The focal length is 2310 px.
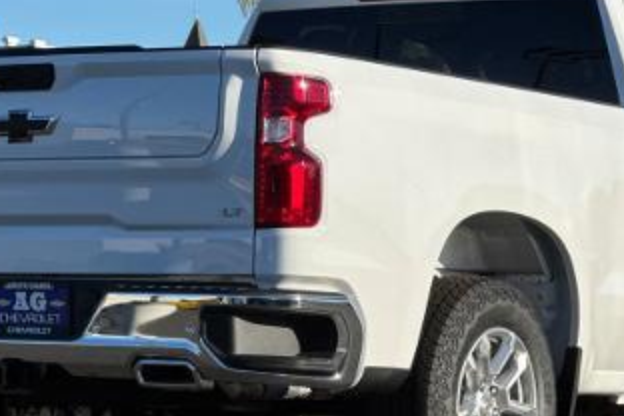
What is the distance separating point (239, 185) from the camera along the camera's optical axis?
715 cm

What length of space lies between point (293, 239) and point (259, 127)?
1.19ft

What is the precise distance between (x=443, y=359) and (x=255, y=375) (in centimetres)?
75

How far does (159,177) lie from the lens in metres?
7.27

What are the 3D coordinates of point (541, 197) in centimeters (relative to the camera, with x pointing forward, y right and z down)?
(799, 80, -4)

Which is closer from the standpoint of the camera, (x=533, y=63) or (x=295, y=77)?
(x=295, y=77)

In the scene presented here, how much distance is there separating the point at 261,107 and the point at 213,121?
0.17 m

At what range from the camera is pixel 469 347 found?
7725 mm

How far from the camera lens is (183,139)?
7.23 meters

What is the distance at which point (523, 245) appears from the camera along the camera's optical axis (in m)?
8.21

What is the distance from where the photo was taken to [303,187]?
7.12 m

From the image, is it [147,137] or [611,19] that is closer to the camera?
[147,137]

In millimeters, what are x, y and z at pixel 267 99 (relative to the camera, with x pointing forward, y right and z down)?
(7122, -138, -336)

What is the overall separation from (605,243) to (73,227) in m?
2.04

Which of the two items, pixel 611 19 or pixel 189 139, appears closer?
pixel 189 139

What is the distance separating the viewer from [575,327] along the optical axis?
8255 millimetres

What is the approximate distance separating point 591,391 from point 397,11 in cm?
194

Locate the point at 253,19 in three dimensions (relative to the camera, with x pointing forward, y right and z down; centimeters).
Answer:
(995, -25, -81)

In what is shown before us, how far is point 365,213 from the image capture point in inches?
287

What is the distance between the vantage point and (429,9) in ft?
31.0

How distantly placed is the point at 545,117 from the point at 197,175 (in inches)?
57.3
